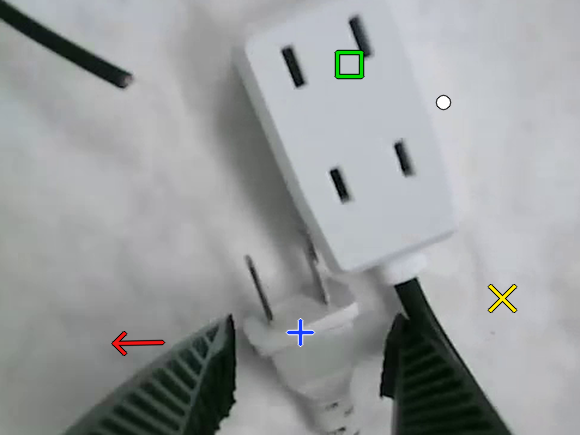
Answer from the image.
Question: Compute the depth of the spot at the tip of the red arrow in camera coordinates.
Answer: 124 millimeters.

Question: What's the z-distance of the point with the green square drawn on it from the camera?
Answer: 97 millimeters.

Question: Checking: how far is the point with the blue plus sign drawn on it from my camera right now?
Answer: 116 millimeters.

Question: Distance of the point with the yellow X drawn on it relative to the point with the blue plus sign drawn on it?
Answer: 46 millimeters.

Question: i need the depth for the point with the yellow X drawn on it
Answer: 123 millimeters.

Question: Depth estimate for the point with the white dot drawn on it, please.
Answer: 110 millimeters.

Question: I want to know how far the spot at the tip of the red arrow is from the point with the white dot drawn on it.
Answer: 89 millimeters.

